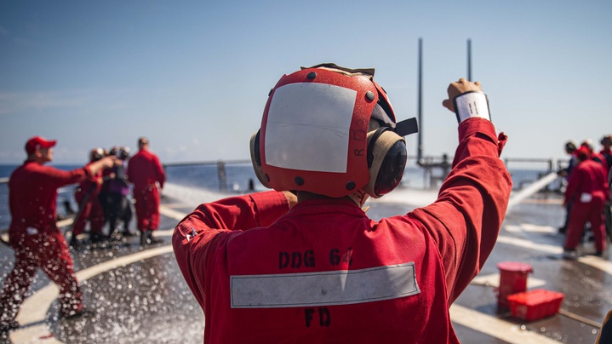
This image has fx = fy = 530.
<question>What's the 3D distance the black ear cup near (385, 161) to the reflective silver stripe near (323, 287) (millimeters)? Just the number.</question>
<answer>224</answer>
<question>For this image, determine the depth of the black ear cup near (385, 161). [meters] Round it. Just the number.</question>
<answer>0.82</answer>
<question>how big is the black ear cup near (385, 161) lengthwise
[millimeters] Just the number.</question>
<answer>109</answer>
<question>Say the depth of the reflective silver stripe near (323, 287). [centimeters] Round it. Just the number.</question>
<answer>73</answer>
